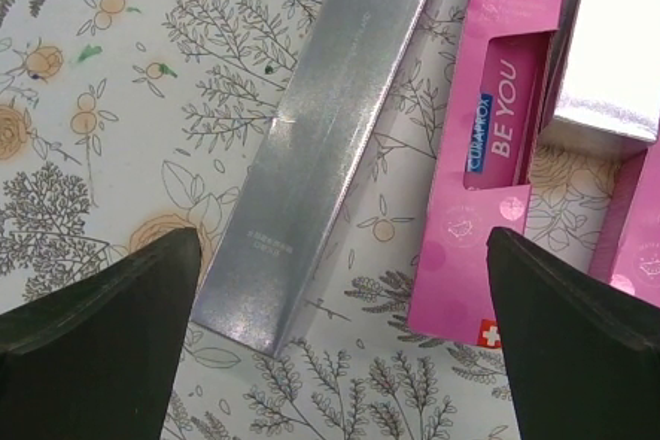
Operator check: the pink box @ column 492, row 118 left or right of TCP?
Right
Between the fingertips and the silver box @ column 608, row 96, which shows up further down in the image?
The fingertips
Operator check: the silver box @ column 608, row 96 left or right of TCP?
Right
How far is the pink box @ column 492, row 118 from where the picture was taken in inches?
9.0 inches
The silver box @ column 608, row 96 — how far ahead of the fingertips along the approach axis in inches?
3.0 inches
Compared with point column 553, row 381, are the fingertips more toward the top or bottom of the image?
Top
